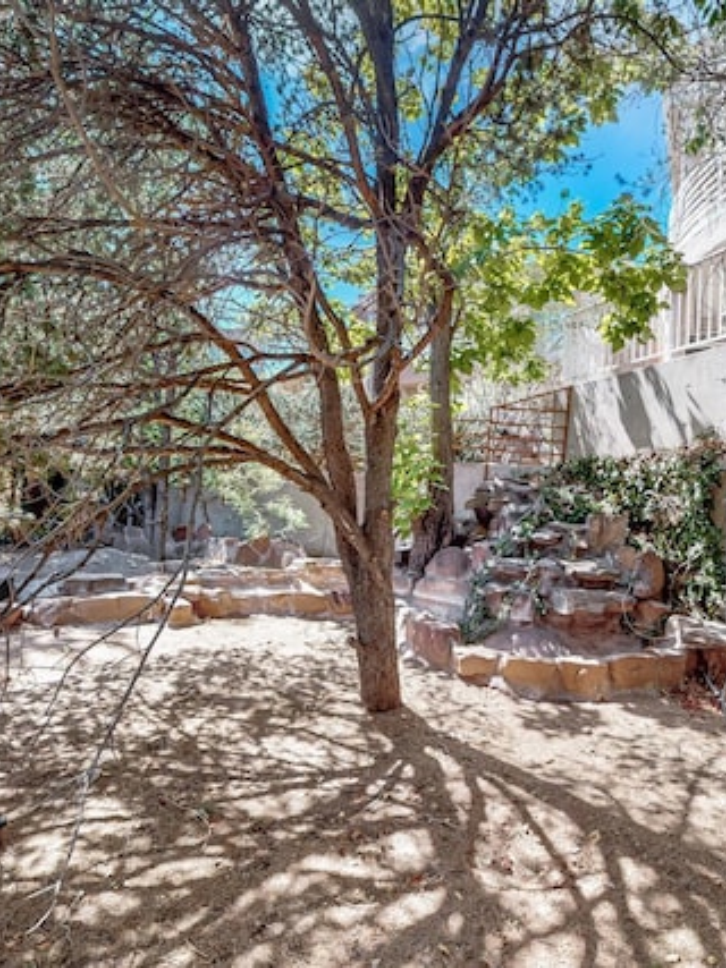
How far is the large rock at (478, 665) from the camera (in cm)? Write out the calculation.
Edge pixels: (451, 664), (498, 664)
Real size ≈ 33.8 cm
Apparent size = 498 − 451 = 47 px
Focal length ≈ 630 px
Depth = focal length × real size / apparent size = 630 × 33.8 / 47 = 453.1 cm
